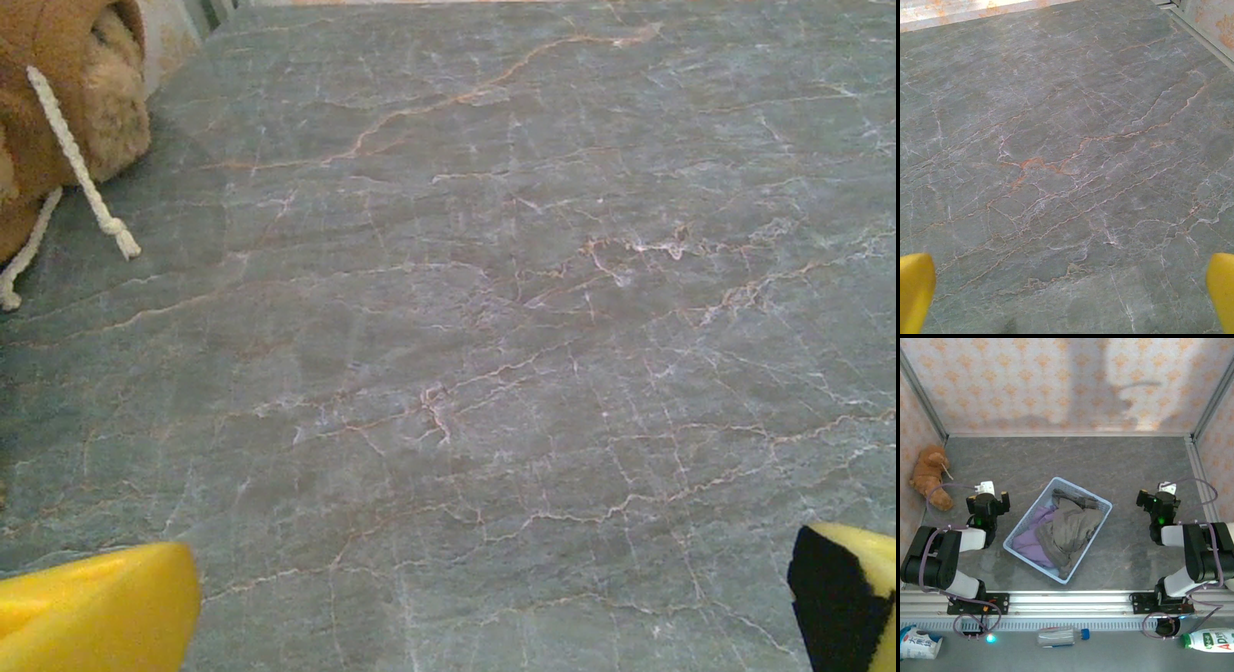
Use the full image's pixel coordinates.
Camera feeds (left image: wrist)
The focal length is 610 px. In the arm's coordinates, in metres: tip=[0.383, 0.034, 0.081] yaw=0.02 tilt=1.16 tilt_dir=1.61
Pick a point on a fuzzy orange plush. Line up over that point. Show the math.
Fuzzy orange plush: pixel (62, 57)
Going straight down, the gripper lands at: (512, 660)
Gap right in the picture ≈ -0.174 m
Gap up in the picture ≈ 0.210 m
Picture right, in the arm's axes = (cos(yaw), sin(yaw)) = (cos(0.02), sin(0.02)) = (1.000, 0.020)
Picture up, in the arm's axes = (-sin(yaw), cos(yaw)) = (-0.020, 1.000)
Move = gap right · picture right + gap up · picture up = -0.174 · (1.000, 0.020) + 0.210 · (-0.020, 1.000) = (-0.178, 0.207) m
Target = tip + move = (0.383, 0.034) + (-0.178, 0.207) = (0.205, 0.241) m
Distance to move = √((-0.178)² + 0.207²) = 0.273 m
Lined up before moving (within 0.02 m)? 0.273 ≥ 0.02, so no
